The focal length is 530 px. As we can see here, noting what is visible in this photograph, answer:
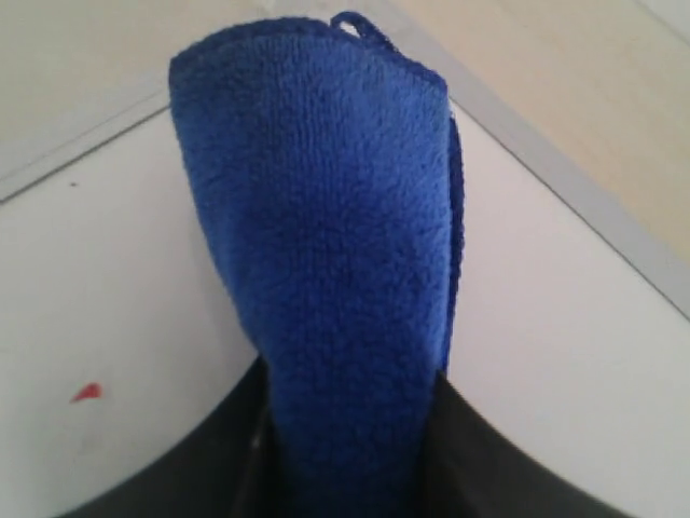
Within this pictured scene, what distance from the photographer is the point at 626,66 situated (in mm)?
209

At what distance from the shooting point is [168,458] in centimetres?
7.3

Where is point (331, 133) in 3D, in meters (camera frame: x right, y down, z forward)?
(-0.002, -0.019, 0.099)

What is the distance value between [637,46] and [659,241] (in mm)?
87

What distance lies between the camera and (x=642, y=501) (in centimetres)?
14.3

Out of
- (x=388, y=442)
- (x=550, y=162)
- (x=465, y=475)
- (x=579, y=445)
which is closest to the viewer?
(x=465, y=475)

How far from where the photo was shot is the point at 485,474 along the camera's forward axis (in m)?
0.069

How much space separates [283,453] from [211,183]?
1.99 inches

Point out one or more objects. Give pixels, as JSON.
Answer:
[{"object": "marker", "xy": [87, 392]}]

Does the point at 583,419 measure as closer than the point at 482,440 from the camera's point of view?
No

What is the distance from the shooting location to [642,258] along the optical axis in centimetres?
17.3

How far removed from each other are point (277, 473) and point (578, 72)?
0.597 feet

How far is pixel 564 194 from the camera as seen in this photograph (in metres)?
0.178

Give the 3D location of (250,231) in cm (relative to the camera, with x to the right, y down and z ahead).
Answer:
(-1.7, -0.1, 9.8)

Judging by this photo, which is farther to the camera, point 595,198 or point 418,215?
point 595,198

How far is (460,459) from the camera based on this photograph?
73 millimetres

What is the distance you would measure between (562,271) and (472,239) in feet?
0.097

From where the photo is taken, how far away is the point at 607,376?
0.508ft
